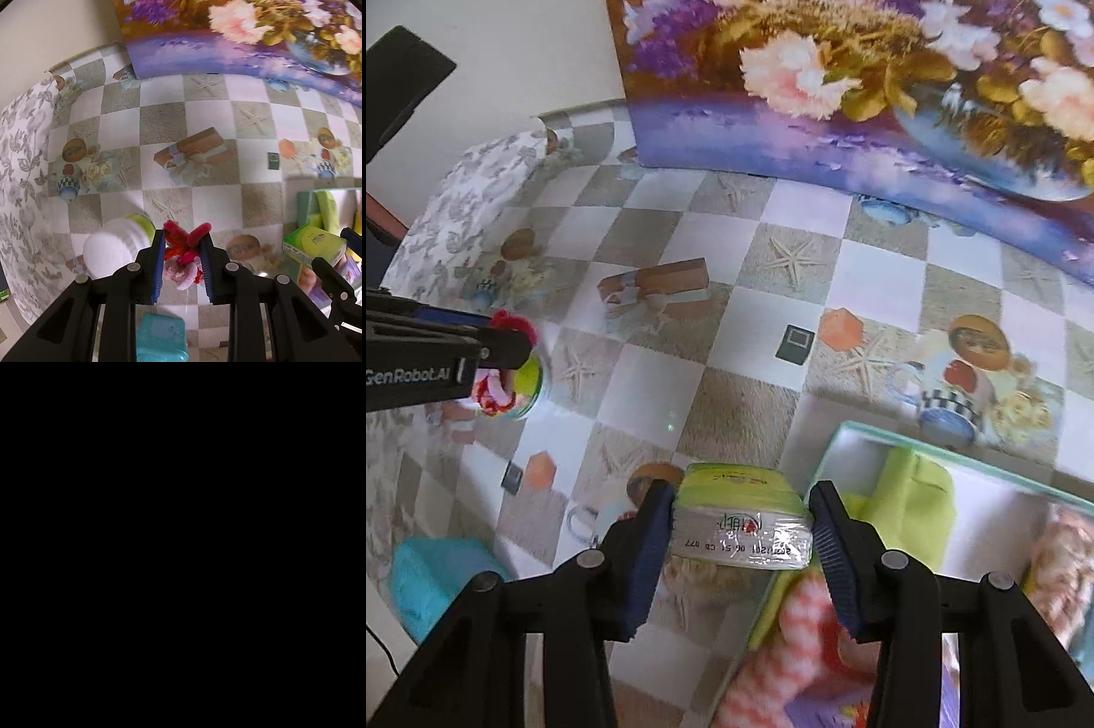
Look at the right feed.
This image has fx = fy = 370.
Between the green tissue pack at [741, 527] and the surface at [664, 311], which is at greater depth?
The surface at [664, 311].
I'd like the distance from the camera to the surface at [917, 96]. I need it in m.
0.184 metres.
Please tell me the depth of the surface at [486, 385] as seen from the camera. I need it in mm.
147 millimetres.
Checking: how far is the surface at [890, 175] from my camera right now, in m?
0.247 metres.
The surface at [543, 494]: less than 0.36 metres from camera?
Yes.
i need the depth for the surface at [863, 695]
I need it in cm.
12.7 centimetres.
